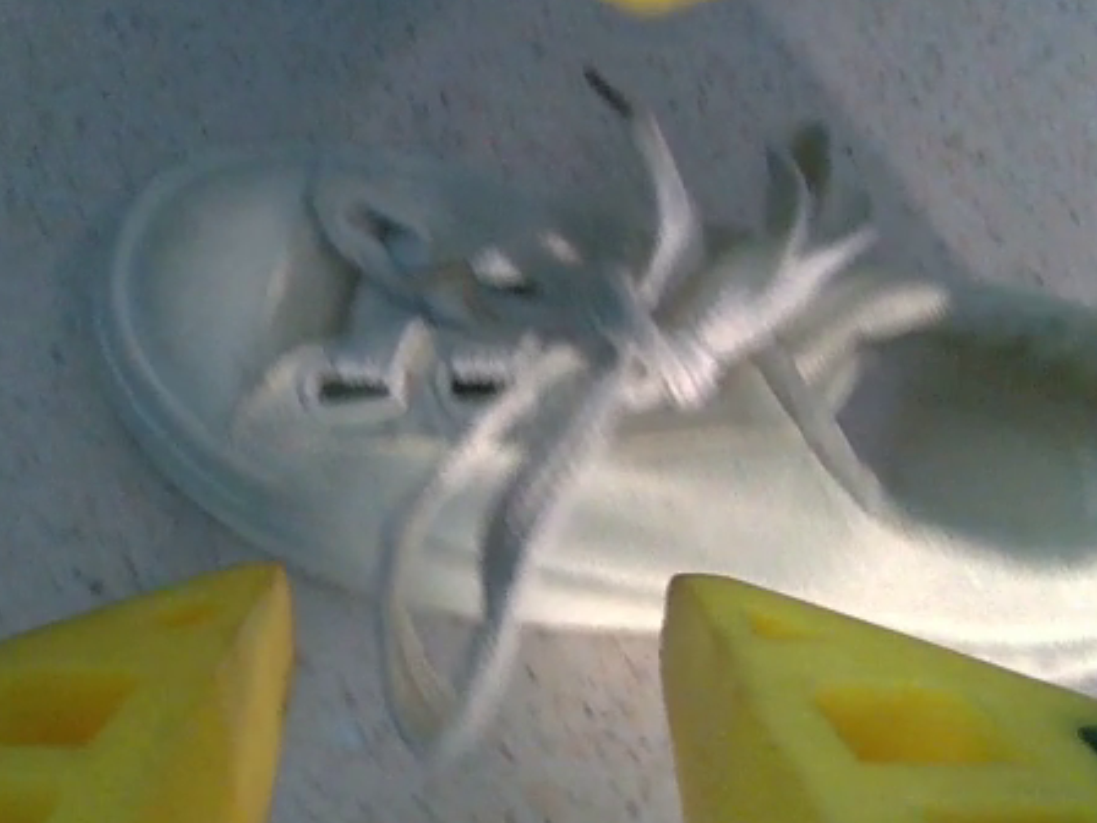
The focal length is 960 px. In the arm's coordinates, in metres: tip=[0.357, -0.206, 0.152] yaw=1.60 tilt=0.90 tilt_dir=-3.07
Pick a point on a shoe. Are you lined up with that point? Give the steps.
Shoe: at (493, 405)
Spot straight below the gripper: (509, 673)
Offset right in the picture ≈ -0.002 m
Offset up in the picture ≈ 0.043 m
Picture right, in the arm's axes = (cos(yaw), sin(yaw)) = (cos(1.60), sin(1.60)) = (-0.029, 1.000)
Picture up, in the arm's axes = (-sin(yaw), cos(yaw)) = (-1.000, -0.029)
Move = offset right × picture right + offset up × picture up = -0.002 × (-0.029, 1.000) + 0.043 × (-1.000, -0.029) = (-0.043, -0.003) m
New position = tip + move = (0.357, -0.206) + (-0.043, -0.003) = (0.314, -0.209) m
Distance to move = √((-0.043)² + (-0.003)²) = 0.043 m
Lined up (within 0.02 m)? 0.043 ≥ 0.02, so no
